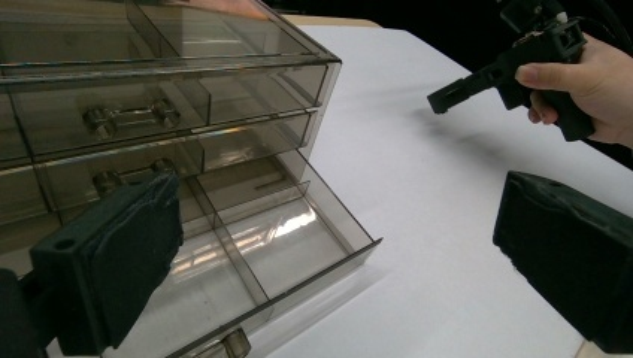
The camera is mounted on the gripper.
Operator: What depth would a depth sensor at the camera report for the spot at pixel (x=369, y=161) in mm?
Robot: 308 millimeters
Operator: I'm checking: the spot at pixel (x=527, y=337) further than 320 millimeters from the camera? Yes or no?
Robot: No
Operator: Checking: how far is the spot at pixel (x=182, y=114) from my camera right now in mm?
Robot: 152 millimeters
